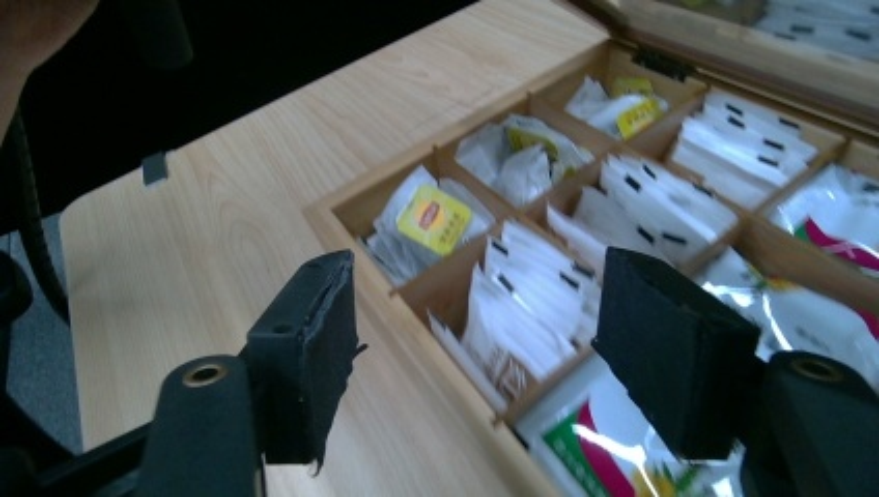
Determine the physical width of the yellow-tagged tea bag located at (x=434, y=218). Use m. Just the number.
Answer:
0.030
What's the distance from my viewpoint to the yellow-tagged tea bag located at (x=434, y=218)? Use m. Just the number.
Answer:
0.225
